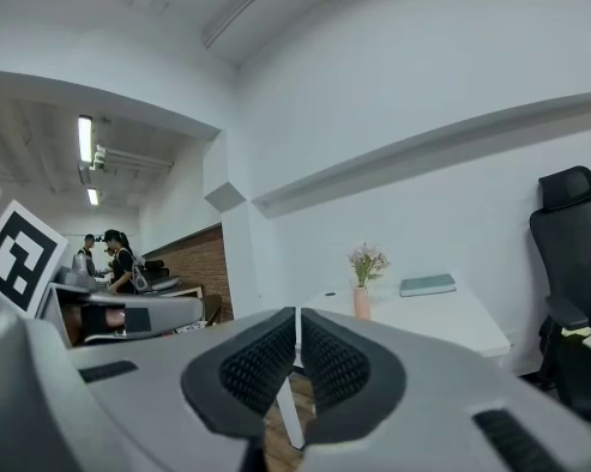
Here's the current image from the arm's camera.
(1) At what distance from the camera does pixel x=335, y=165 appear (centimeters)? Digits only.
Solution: 97.4
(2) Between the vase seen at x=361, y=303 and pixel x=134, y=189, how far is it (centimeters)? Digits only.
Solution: 606.2
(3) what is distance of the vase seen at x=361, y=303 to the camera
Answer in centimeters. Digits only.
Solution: 62.1
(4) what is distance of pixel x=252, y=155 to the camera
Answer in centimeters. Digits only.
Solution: 138.4
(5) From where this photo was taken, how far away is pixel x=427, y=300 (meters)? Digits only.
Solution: 0.630
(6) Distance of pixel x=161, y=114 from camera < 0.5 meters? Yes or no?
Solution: No.
